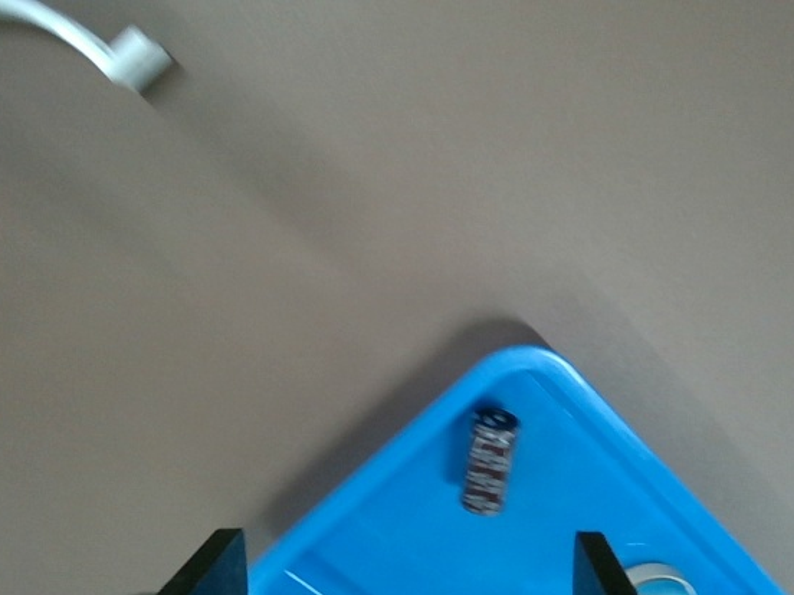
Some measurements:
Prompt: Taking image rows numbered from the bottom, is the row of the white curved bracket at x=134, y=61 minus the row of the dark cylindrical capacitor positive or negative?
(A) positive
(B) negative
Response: (A)

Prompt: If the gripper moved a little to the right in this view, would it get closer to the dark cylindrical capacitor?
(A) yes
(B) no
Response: (A)

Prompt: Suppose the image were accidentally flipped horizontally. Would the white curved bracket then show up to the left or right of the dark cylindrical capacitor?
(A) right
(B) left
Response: (A)

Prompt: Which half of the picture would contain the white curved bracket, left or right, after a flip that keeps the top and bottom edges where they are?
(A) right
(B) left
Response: (A)

